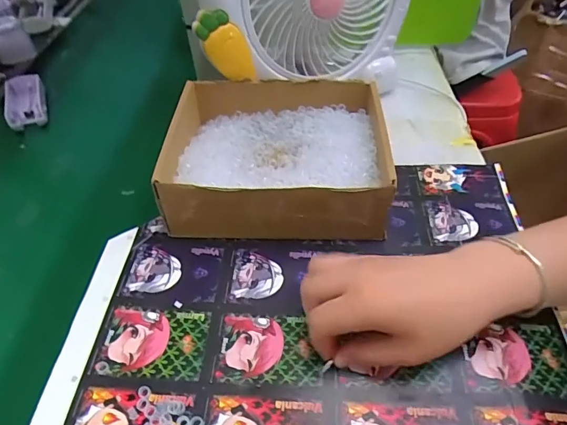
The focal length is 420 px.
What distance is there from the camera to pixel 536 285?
0.905 ft

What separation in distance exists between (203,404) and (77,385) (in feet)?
0.31

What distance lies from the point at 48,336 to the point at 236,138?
28.6 cm

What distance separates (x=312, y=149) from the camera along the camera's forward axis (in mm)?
447

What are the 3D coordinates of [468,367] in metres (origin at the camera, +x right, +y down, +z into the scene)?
(0.136, 0.114, 0.306)

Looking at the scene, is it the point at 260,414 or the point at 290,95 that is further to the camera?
the point at 290,95

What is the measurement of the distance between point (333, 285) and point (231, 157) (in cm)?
21.1

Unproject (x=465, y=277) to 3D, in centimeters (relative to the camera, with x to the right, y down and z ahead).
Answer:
(12.0, 4.3, 27.5)

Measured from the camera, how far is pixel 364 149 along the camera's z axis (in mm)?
417

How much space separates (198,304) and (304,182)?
157 mm

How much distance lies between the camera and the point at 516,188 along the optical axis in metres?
1.27

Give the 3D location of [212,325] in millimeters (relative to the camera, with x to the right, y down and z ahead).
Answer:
(-58, 92, 341)

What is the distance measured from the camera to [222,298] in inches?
14.08

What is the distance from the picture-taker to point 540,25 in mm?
1234

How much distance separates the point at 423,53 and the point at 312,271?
0.46 metres

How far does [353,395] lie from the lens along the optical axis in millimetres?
299

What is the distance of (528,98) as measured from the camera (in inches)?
51.45

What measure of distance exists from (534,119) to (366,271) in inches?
53.22

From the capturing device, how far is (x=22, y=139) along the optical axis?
0.55 meters

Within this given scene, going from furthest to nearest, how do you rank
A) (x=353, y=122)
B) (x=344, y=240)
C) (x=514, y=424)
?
(x=353, y=122)
(x=344, y=240)
(x=514, y=424)

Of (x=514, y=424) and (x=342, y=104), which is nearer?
(x=514, y=424)

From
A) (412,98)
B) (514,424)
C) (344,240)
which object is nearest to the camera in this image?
(514,424)

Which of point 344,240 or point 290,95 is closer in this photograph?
point 344,240
